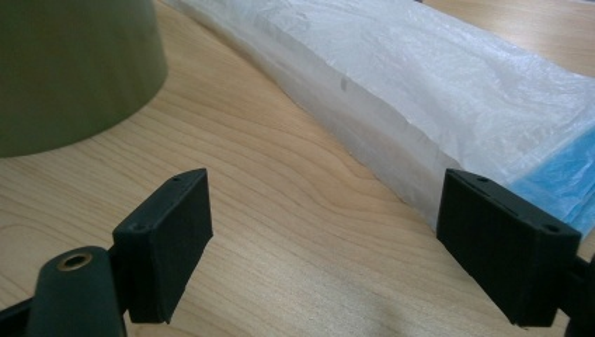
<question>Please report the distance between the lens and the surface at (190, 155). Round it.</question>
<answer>About 0.19m.</answer>
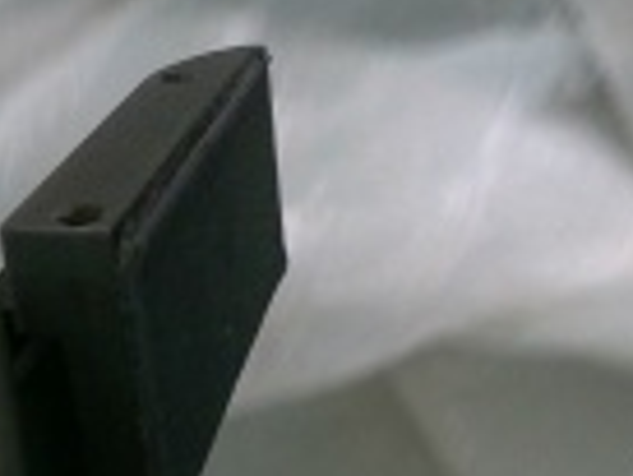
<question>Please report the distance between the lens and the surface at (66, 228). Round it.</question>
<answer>About 0.08m.</answer>
